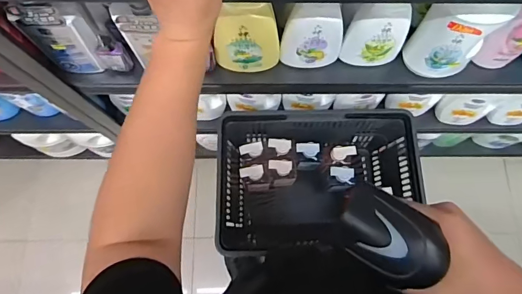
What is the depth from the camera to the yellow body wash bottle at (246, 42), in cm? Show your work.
Opposite edges: (246, 2), (246, 73)
True size parallel to the image plane ≈ 11.9 cm
Apparent size = 73 - 2 = 71 px
Focal length ≈ 400 px
Distance from the camera = focal length * true size / apparent size = 400 * 11.9 / 71 = 67.0 cm
